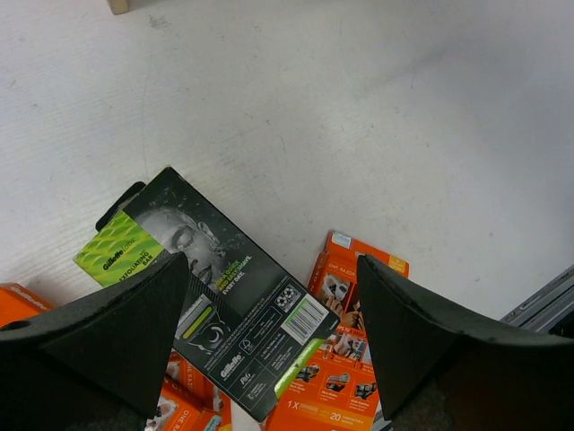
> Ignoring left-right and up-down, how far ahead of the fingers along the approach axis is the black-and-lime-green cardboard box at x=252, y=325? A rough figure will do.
23 mm
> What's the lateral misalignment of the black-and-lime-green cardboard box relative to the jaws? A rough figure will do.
left 20 mm
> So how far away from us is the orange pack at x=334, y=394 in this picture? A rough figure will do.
324 mm
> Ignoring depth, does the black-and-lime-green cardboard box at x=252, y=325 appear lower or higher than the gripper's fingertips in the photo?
lower
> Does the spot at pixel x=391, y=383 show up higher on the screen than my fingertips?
no
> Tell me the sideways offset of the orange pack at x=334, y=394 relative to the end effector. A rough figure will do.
right 50 mm
